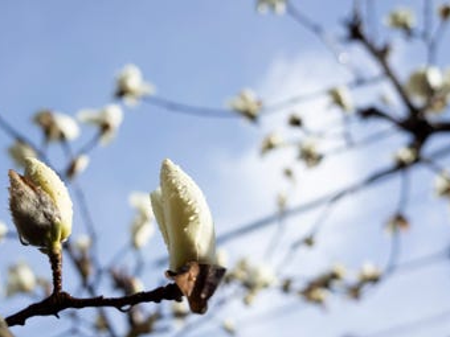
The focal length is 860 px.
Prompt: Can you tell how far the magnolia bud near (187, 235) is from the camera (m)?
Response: Approx. 0.339 metres.

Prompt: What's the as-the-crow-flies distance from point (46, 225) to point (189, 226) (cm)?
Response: Approx. 5.9 centimetres.

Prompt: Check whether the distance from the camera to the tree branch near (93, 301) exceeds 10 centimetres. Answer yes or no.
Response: Yes.

